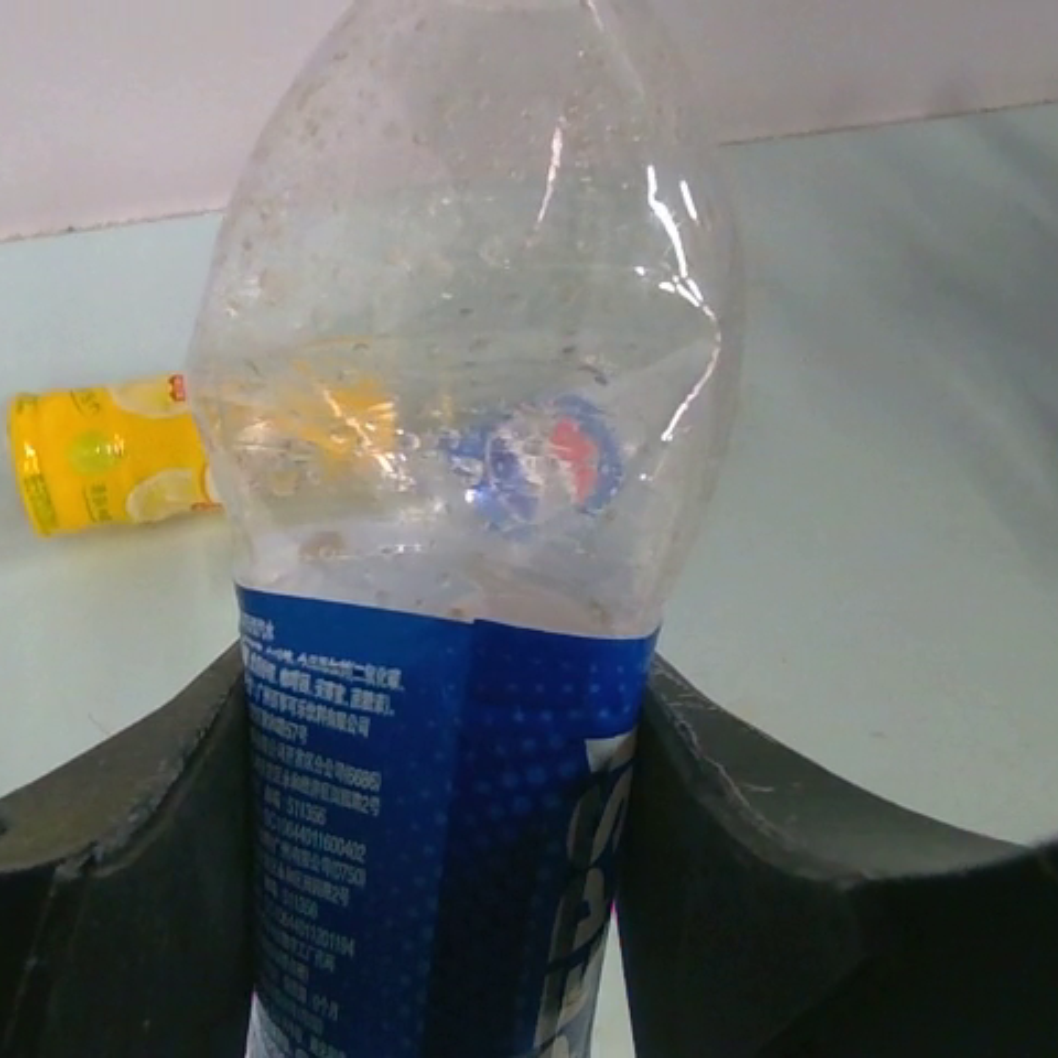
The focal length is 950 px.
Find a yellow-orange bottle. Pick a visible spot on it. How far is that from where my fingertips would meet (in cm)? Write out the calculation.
Where the fingertips would meet: pixel (447, 644), depth ≈ 14.9 cm
Yellow-orange bottle: pixel (109, 457), depth ≈ 41.2 cm
Forward = object depth − fingertip depth = 41.2 − 14.9 = 26.3 cm
Right of the fingertips ≈ -15.2 cm
Down from the fingertips ≈ -5.0 cm
Total distance = √(forward² + right² + down²) = √(26.3² + (-15.2)² + (-5.0)²) = 30.8 cm
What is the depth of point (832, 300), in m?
0.577
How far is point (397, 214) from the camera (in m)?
0.102
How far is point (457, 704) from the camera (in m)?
0.096
